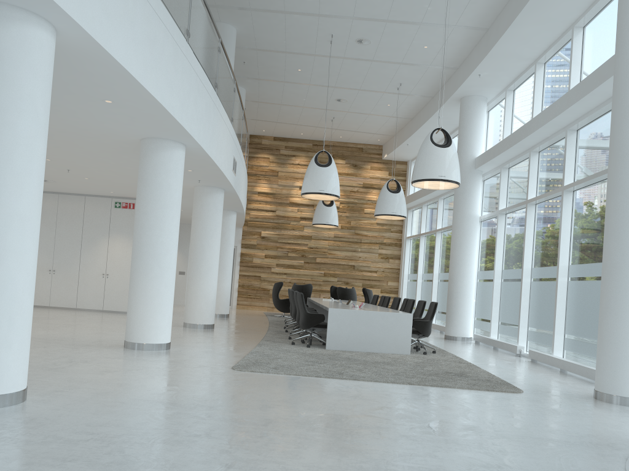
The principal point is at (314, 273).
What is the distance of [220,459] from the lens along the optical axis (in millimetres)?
3375

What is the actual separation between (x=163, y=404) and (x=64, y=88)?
148 inches

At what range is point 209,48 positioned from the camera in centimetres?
855

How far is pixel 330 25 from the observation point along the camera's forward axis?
38.3 ft

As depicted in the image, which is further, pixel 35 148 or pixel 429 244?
pixel 429 244

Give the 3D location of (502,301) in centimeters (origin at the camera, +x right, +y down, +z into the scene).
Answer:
(436, 66, 1267)

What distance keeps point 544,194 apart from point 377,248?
10642 millimetres

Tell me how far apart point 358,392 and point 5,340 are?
3390 millimetres

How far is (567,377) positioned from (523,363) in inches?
56.5

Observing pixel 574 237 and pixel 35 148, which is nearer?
pixel 35 148

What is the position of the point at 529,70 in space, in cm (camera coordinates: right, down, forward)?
(462, -437, 1171)

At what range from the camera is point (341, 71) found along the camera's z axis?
14.1 meters

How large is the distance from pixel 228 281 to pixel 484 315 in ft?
23.2

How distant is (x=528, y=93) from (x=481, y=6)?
247 centimetres

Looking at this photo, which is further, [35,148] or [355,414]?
[355,414]

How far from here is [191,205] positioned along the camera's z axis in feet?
50.2

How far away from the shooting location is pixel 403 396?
583 cm

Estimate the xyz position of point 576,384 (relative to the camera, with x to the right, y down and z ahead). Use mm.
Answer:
(3673, 1559, 7637)

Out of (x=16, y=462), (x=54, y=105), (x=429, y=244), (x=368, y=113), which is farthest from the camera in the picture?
(x=429, y=244)

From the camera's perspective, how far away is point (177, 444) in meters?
3.62

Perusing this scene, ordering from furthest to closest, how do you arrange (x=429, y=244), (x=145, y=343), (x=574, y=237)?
(x=429, y=244) > (x=574, y=237) > (x=145, y=343)

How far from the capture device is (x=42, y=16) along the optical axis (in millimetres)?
4330

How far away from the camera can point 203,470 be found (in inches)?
125
